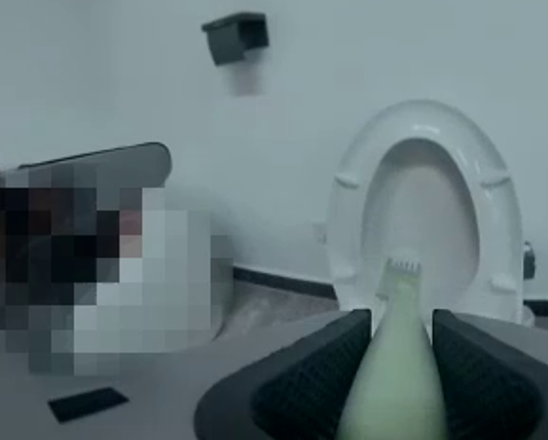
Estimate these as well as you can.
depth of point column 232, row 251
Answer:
Looks like 145.4 centimeters.
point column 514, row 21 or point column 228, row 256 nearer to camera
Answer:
Point column 514, row 21.
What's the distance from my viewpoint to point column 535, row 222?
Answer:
58.8 centimeters, roughly.
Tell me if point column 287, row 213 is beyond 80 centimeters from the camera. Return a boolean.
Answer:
True
